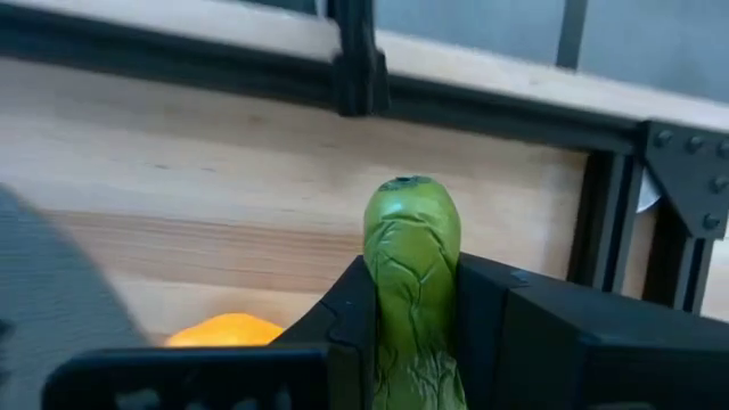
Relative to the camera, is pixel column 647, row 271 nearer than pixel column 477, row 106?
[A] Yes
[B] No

B

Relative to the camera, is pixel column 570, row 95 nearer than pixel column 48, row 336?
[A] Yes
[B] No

B

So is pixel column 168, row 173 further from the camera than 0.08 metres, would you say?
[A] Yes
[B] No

A

